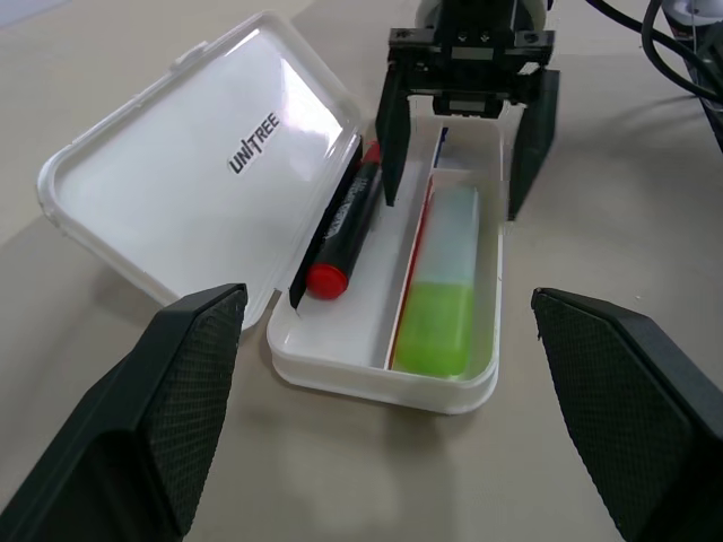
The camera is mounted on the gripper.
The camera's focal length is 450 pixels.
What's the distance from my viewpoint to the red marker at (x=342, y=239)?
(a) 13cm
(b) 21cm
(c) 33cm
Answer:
(b) 21cm
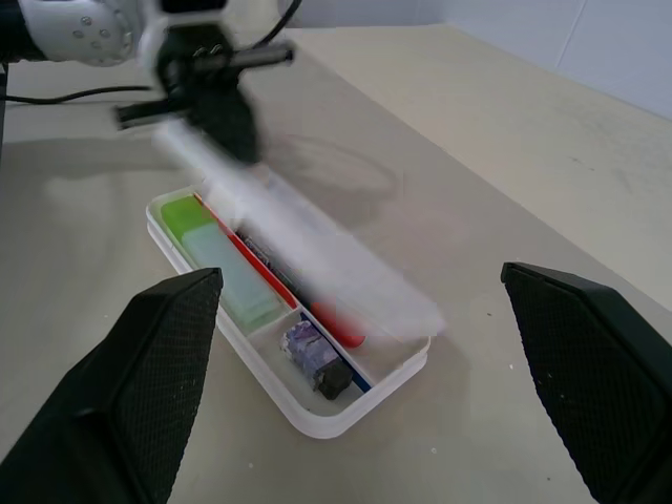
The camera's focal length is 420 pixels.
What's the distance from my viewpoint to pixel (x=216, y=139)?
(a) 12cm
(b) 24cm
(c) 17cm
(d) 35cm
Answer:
(b) 24cm
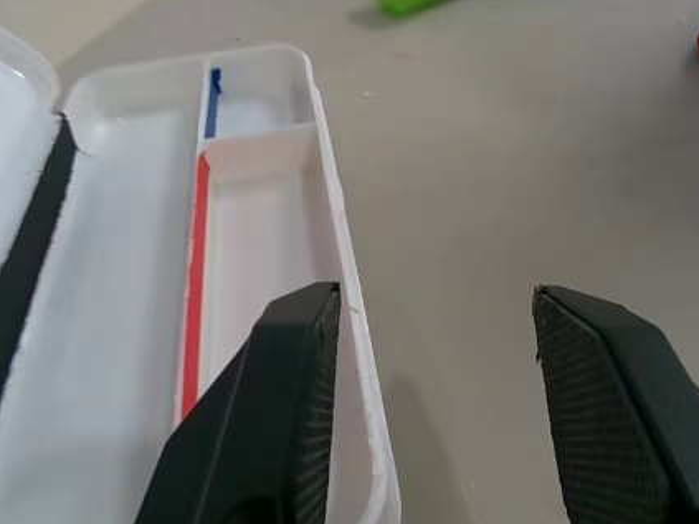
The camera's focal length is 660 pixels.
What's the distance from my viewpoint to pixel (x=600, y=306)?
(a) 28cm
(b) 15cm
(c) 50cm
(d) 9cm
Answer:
(d) 9cm
